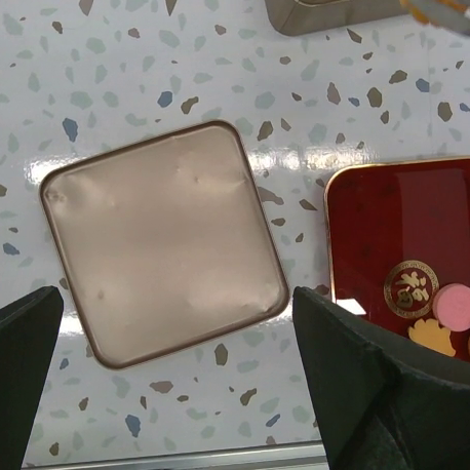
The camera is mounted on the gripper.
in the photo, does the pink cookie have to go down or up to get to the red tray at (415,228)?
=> up
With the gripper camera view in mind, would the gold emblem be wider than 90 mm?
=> No.
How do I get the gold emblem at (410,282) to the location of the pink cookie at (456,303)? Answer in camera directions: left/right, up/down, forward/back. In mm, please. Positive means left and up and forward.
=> [-41, -19, -4]
